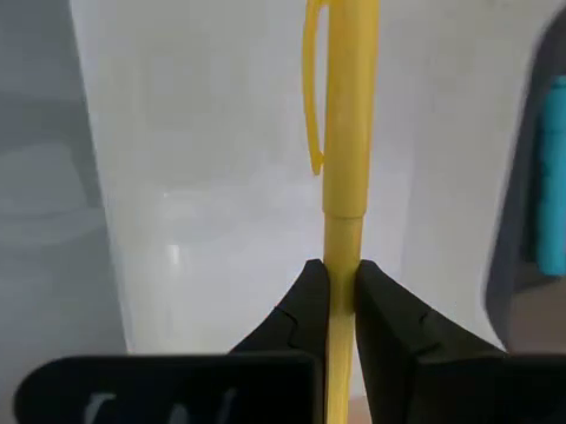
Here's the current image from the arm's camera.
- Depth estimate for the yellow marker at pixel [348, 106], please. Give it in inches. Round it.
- Roughly 3 inches from the viewpoint.
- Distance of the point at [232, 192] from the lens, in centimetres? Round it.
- Around 17 centimetres.
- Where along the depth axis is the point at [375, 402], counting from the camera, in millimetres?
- It's 78 millimetres away.
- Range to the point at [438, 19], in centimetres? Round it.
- It's roughly 17 centimetres from the lens.
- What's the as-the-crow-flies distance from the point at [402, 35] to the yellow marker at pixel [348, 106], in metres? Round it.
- Around 0.11 metres.
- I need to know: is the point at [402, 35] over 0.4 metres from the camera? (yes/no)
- no
